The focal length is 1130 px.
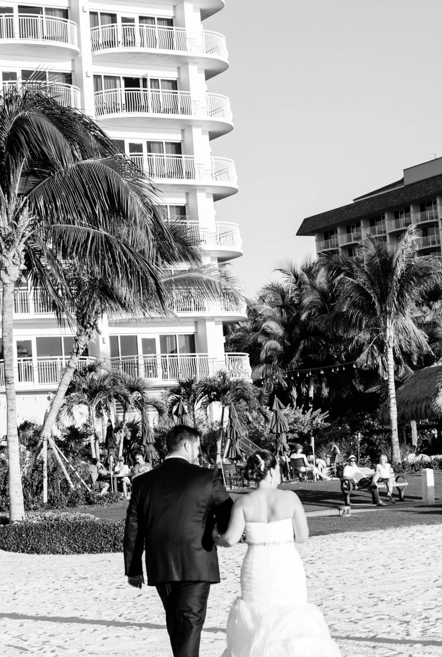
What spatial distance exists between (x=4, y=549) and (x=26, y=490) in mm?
7212

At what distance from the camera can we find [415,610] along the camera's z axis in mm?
10318

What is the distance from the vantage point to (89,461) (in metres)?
32.5

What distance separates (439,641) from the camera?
28.3ft

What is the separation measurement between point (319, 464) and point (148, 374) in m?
14.3

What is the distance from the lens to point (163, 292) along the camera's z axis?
21751 mm

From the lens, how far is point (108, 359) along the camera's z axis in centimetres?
4017

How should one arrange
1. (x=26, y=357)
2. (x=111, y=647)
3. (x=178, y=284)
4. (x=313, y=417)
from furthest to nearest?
(x=26, y=357), (x=313, y=417), (x=178, y=284), (x=111, y=647)

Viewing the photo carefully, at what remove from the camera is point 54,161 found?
775 inches

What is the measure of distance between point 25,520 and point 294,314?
3461 centimetres

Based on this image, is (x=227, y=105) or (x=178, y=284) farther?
(x=227, y=105)

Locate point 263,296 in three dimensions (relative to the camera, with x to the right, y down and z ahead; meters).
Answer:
(2.13, -1.62, 57.16)

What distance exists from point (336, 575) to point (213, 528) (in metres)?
6.82

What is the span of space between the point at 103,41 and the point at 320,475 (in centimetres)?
2330

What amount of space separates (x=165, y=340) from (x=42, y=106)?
26.2 meters

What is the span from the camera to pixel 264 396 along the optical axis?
35.7m

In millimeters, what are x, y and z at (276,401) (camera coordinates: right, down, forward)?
(1476, 1944, 30433)

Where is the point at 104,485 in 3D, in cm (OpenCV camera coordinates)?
(-292, 393, 2842)

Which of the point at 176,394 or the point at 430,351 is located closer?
the point at 176,394

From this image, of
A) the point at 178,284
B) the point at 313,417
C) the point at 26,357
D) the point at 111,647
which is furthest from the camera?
the point at 26,357

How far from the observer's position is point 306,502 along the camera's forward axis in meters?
24.8

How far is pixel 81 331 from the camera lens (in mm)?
25967

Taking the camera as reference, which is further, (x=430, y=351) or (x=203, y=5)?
(x=203, y=5)
